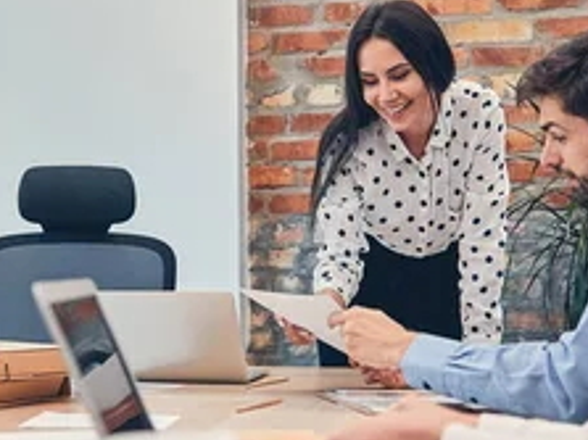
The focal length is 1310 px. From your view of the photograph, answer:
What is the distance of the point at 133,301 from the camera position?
7.29ft

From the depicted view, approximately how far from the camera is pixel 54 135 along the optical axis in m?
4.08

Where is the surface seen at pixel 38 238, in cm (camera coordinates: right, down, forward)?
(-59, 4, 300)

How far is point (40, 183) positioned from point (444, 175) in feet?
3.00

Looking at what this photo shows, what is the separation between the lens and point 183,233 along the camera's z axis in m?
3.95

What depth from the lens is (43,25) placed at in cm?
408

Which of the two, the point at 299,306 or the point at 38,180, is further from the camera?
the point at 38,180

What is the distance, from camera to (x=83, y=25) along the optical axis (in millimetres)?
4055

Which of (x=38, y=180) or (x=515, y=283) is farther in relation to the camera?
(x=515, y=283)

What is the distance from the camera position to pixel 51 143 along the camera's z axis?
4089 mm

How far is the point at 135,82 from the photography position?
158 inches

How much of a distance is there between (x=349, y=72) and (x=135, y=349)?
1000 mm

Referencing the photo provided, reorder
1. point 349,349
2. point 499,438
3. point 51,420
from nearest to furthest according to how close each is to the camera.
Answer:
1. point 499,438
2. point 51,420
3. point 349,349

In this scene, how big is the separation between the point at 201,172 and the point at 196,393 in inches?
72.6

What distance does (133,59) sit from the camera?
4.01m

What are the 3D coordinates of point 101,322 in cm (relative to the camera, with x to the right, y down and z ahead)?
(-21, 11, 144)

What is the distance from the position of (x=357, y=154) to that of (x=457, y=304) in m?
0.42

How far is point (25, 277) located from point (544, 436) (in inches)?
79.3

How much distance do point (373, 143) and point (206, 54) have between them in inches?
41.9

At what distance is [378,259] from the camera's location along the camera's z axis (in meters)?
3.10

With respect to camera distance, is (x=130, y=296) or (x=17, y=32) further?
(x=17, y=32)

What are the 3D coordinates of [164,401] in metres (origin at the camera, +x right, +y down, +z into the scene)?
(-0.20, 0.28, 2.03)

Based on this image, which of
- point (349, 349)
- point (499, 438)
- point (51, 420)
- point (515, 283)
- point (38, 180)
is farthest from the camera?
point (515, 283)
